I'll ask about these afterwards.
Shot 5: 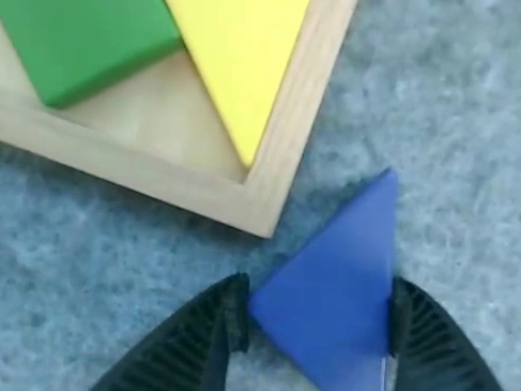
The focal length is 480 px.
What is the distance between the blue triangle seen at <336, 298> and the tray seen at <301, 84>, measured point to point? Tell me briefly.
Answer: 2 inches or so.
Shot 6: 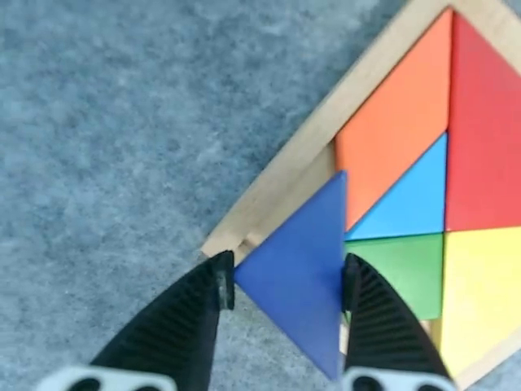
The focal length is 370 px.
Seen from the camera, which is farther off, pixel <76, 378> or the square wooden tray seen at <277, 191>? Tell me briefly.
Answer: It's the square wooden tray seen at <277, 191>.
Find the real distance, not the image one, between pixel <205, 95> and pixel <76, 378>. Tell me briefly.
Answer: That's roughly 3 inches.
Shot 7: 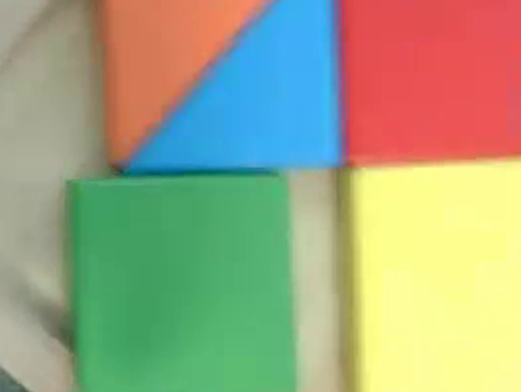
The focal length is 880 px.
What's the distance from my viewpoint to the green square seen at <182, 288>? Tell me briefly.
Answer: Somewhere near 6 inches.
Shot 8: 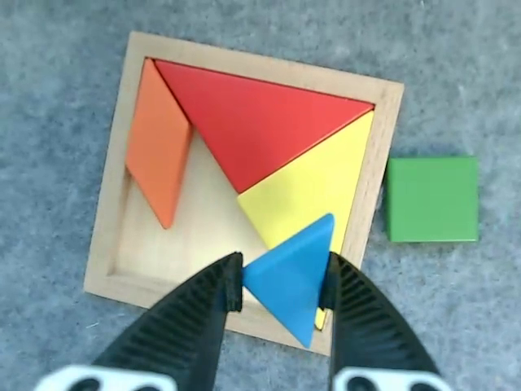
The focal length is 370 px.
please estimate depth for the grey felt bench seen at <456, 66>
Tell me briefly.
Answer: Looks like 6 inches.
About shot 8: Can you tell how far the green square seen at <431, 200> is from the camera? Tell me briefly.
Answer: It's about 6 inches away.
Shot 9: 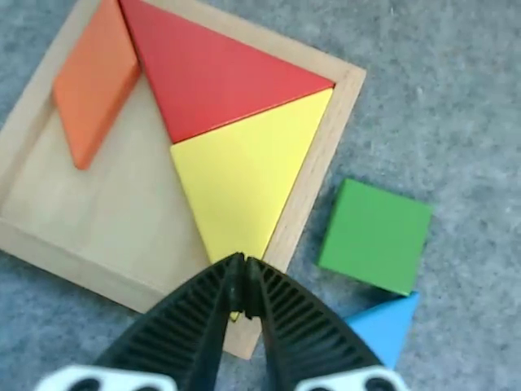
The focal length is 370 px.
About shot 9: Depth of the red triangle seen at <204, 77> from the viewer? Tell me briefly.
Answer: The camera is 6 inches from the red triangle seen at <204, 77>.
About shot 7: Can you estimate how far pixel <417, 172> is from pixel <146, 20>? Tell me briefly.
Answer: 2 inches
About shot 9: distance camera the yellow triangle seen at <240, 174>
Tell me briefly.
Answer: It's about 6 inches away.
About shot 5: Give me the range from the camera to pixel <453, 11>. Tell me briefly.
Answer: That's 4 inches.
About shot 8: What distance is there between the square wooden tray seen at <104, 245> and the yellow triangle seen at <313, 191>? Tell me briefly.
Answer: Estimated: 4 inches.
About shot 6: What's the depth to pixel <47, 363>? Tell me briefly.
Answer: It's roughly 6 inches from the lens.
